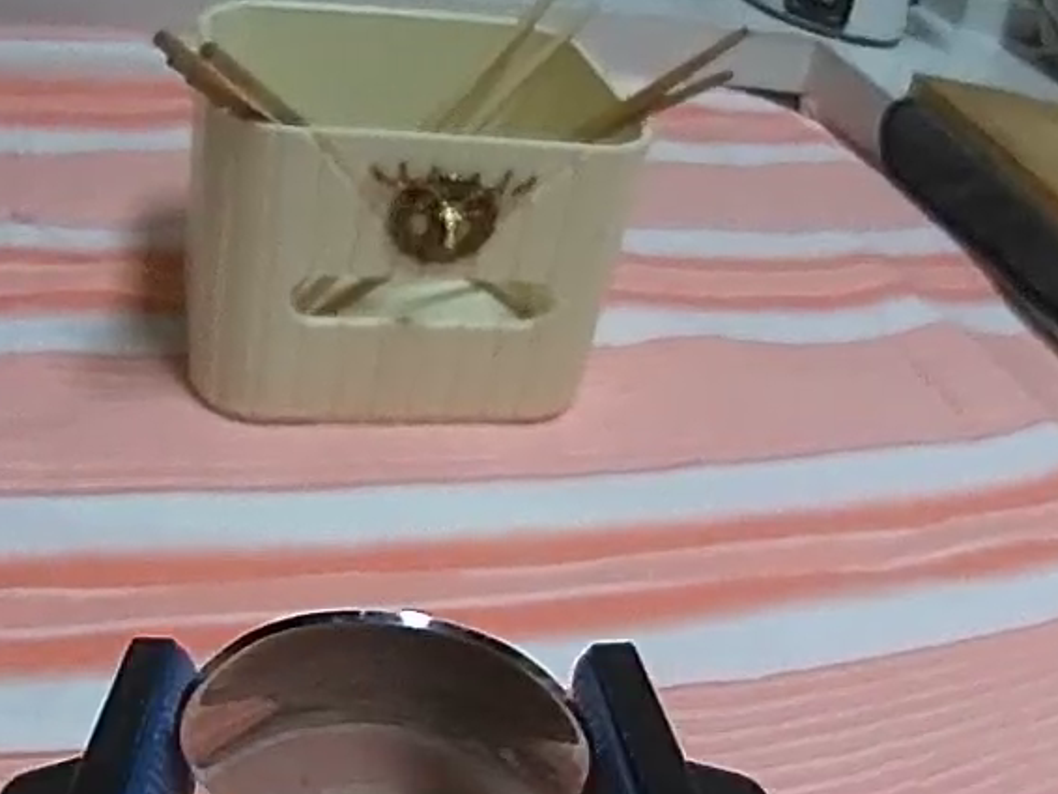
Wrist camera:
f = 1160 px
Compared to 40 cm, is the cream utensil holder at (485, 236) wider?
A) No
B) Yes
A
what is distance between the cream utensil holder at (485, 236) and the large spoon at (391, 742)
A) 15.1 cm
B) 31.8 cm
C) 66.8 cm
B
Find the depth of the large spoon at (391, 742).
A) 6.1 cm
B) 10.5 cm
B
